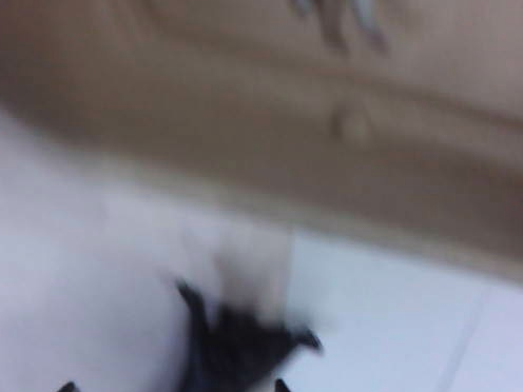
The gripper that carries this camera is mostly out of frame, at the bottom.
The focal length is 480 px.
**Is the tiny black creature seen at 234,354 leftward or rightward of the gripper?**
right

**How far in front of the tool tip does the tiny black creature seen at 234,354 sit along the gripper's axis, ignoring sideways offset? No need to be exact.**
~3 centimetres

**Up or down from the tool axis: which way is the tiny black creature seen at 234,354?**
down

